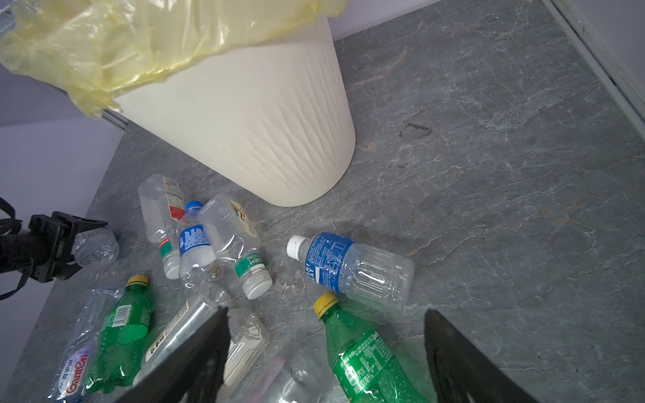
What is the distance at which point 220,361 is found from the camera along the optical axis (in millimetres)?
88

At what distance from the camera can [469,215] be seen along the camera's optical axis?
0.291 meters

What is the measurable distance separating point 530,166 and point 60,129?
1.096 metres

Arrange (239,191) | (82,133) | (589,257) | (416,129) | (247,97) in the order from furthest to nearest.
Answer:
(82,133), (239,191), (416,129), (589,257), (247,97)

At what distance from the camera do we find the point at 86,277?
20.50 inches

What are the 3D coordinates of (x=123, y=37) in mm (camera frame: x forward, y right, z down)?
(133, -120, -87)

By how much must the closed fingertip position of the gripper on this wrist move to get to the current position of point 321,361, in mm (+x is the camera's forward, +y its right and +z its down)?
(193, -4, 149)

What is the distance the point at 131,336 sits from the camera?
364 mm

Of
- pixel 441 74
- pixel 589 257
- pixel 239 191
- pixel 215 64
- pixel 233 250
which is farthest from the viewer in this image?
pixel 239 191

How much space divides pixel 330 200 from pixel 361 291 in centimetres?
15.4

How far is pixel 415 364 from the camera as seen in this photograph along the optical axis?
252mm

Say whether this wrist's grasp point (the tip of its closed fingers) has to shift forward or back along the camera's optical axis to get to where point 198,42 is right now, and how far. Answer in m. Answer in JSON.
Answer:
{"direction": "forward", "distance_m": 0.054}

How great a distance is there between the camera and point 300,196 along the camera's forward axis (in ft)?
1.165

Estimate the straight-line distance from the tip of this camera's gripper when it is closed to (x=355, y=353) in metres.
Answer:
0.164

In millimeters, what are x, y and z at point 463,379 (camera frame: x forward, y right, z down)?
(69, 42, 53)

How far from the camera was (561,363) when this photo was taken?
21.4cm

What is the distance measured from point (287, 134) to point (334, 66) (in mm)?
98

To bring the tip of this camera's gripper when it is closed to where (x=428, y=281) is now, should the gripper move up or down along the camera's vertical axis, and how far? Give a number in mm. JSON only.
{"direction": "down", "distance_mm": 50}

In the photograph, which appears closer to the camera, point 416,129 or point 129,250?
point 416,129

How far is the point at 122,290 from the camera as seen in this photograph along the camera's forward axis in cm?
43.0

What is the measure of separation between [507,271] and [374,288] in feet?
0.504

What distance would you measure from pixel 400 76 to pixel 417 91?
1.98 inches

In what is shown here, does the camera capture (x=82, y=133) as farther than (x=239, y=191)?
Yes

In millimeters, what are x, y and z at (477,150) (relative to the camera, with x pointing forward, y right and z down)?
(319, 213, -58)

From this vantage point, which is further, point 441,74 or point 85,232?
point 85,232

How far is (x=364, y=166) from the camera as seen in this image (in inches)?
14.71

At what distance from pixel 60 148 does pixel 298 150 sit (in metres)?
0.808
